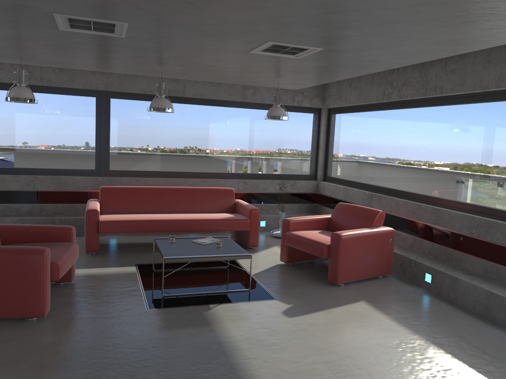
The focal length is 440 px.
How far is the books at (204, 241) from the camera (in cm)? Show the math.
Edges: (194, 242), (216, 238)
Real size ≈ 28.4 cm
Apparent size = √((216 - 194)² + (242 - 238)²) = 22 px
Depth = focal length × real size / apparent size = 440 × 28.4 / 22 = 568.0 cm
